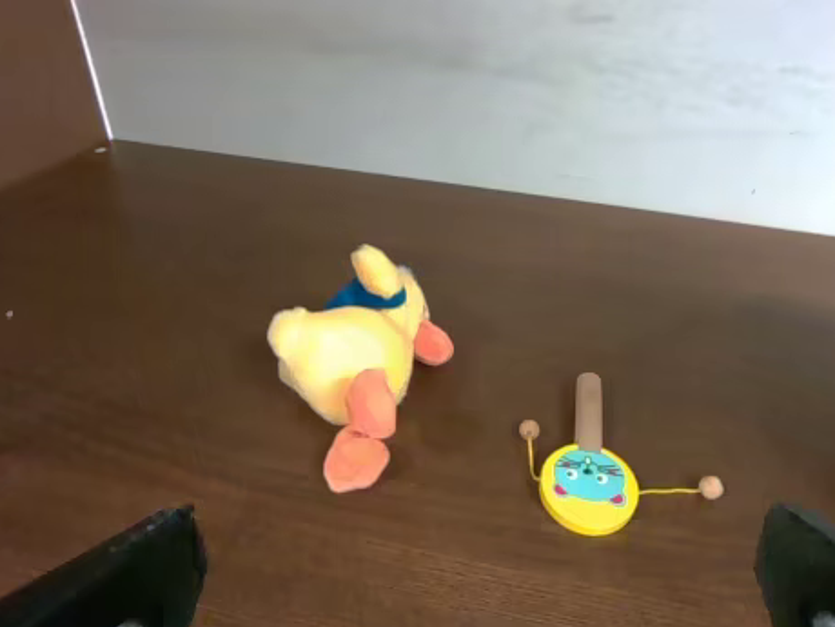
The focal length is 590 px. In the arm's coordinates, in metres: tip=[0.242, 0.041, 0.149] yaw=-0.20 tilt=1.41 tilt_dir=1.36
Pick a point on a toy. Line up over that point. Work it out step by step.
Toy: at (347, 346)
Going straight down, the gripper lands: below the image
Error right in the image ≈ -0.064 m
Error up in the image ≈ 0.185 m
Image right, in the arm's axes = (cos(yaw), sin(yaw)) = (cos(-0.20), sin(-0.20)) = (0.980, -0.199)
Image up, in the arm's axes = (-sin(yaw), cos(yaw)) = (0.199, 0.980)
Move = error right × image right + error up × image up = -0.064 × (0.980, -0.199) + 0.185 × (0.199, 0.980) = (-0.026, 0.194) m
Goal = tip + move = (0.242, 0.041) + (-0.026, 0.194) = (0.216, 0.235) m
Distance to move = √((-0.026)² + 0.194²) = 0.196 m
Lined up before the move (within 0.02 m)? 0.196 ≥ 0.02, so no
